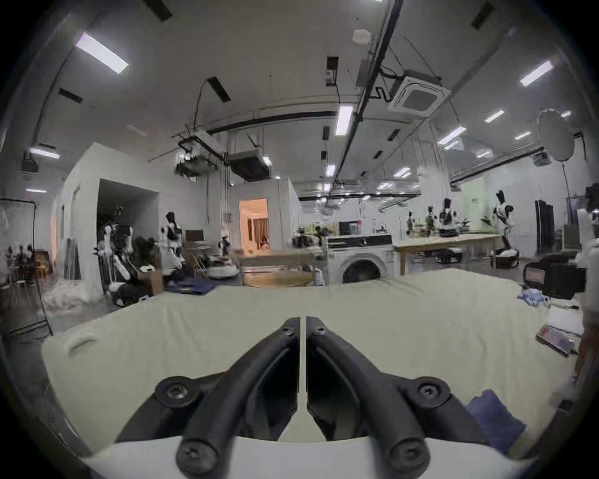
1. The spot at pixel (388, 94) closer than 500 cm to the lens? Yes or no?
Yes
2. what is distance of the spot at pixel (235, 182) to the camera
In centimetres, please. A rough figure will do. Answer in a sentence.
The spot at pixel (235, 182) sits 670 cm from the camera.
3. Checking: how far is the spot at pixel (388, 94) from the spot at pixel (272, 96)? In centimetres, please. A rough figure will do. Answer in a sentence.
As the crow flies, the spot at pixel (388, 94) to the spot at pixel (272, 96) is 322 cm.
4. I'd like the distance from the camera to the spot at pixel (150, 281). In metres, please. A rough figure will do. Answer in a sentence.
Along the camera's viewing axis, the spot at pixel (150, 281) is 2.15 m out.
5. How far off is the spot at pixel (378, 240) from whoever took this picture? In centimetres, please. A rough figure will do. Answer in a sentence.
The spot at pixel (378, 240) is at a depth of 140 cm.
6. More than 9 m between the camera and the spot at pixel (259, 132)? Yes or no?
No
